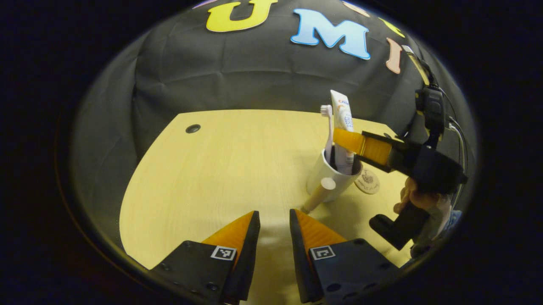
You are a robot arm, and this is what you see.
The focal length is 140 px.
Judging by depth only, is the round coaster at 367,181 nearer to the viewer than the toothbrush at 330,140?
Nope.
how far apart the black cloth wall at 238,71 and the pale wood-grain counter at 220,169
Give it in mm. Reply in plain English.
Straight-line distance, the black cloth wall at 238,71 to the pale wood-grain counter at 220,169: 496 millimetres.
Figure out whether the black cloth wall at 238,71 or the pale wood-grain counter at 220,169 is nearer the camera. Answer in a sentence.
Looking at the pale wood-grain counter at 220,169 and the black cloth wall at 238,71, what sits nearer the lens is the pale wood-grain counter.
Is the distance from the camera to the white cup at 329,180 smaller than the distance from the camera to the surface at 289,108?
Yep.
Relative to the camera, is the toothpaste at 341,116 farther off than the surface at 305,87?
Nope.
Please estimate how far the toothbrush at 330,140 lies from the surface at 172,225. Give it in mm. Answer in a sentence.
A straight line from the toothbrush at 330,140 to the surface at 172,225 would be 361 millimetres long.
